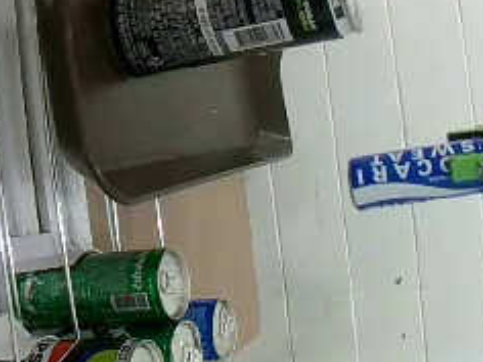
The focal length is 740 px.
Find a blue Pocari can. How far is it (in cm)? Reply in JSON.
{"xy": [416, 174], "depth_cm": 65.2}
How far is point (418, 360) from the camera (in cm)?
129.3
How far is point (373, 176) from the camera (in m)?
0.667
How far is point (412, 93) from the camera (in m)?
1.192
